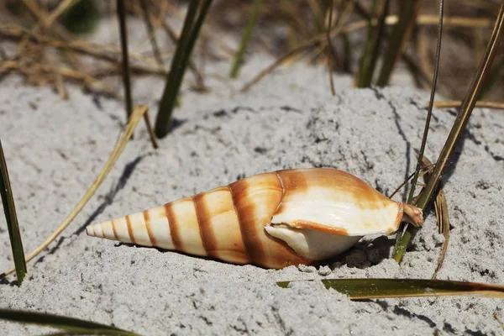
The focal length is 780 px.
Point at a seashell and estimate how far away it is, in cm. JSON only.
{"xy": [267, 218], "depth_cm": 31.8}
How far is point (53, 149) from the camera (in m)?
0.437
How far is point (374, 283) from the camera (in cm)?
30.0
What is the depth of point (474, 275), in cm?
32.2
